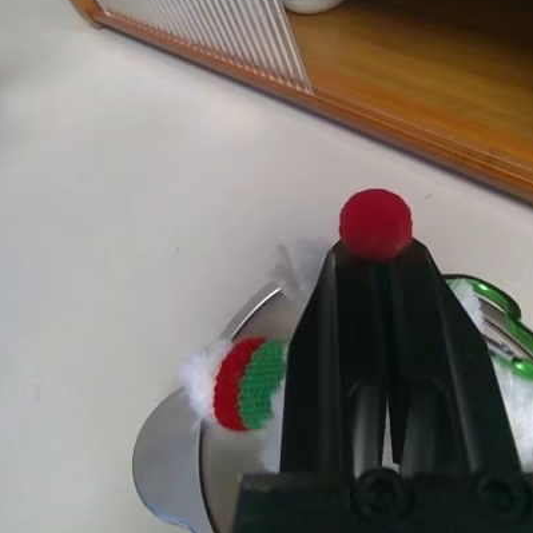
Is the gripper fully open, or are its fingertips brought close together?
The gripper's fingertips are brought close together.

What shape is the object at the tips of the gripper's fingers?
It is round like a ball.

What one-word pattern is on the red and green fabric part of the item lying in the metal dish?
Striped

